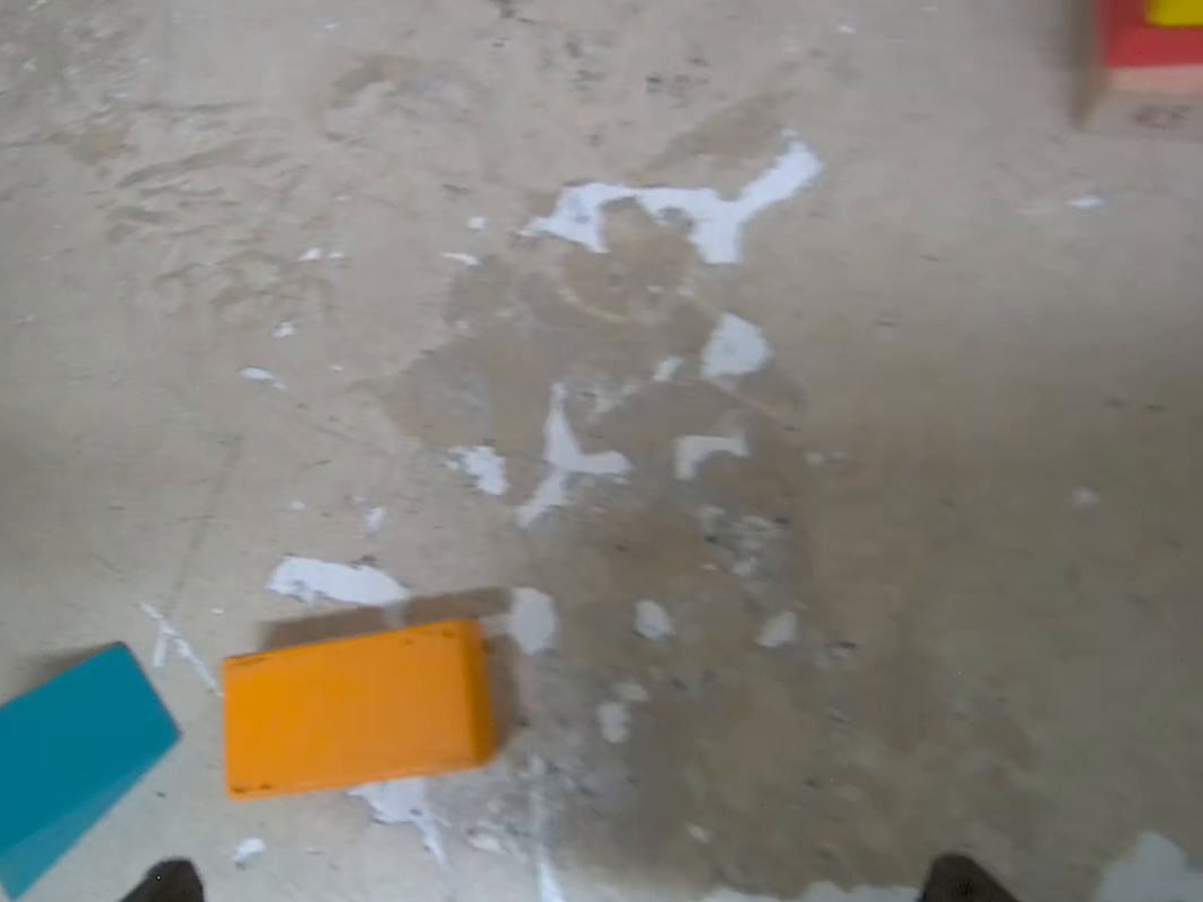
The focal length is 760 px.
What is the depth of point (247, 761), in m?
0.164
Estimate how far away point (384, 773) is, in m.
0.158
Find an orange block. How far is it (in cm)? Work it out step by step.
Position in the image: (368, 709)
Edge pixels: (225, 729), (489, 690)
Apparent span = sqrt((489 - 225)^2 + (729 - 690)^2) = 267 px
Physical span: about 5.9 cm
Distance from the camera = focal length * physical span / apparent span = 760 * 5.9 / 267 = 16.8 cm
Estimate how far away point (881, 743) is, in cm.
15.3
